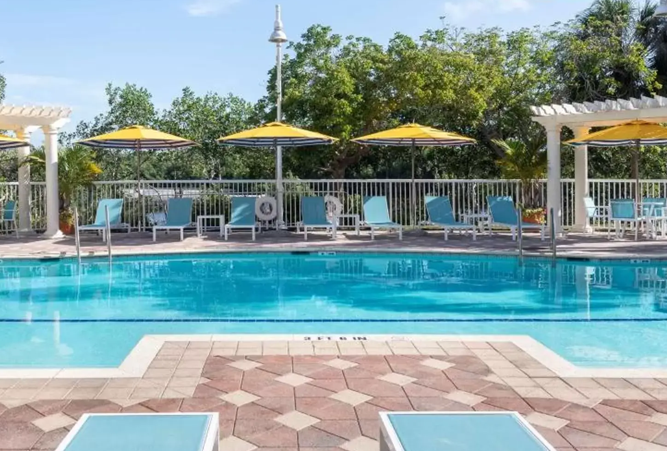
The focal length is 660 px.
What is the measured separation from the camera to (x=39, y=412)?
347 cm

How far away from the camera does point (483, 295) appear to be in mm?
8361

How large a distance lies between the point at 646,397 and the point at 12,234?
43.6ft

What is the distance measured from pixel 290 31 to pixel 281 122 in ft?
10.1

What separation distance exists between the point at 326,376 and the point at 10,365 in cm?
249

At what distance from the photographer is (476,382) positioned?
13.8ft

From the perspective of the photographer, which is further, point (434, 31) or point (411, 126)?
point (434, 31)

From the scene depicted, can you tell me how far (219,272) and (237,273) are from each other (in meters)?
0.31

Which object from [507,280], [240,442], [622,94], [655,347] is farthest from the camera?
[622,94]

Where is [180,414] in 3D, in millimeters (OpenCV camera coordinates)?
(-650, 784, 2797)

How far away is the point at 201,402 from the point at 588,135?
37.6 feet

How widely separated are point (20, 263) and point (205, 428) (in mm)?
9274

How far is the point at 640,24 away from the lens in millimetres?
22455

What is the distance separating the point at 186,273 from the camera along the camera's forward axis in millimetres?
10073

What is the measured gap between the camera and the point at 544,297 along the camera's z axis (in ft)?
27.1

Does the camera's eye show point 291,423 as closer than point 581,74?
Yes

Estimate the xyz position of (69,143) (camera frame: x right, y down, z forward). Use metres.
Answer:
(-6.80, -2.11, 16.38)

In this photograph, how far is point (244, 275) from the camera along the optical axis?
9.88 meters

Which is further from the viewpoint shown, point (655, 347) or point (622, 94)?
point (622, 94)

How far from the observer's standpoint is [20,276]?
31.2ft

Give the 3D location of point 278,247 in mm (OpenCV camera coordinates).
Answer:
(-984, 367, 11519)

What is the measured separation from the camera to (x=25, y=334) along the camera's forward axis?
239 inches

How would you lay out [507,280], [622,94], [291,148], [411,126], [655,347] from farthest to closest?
[622,94]
[291,148]
[411,126]
[507,280]
[655,347]
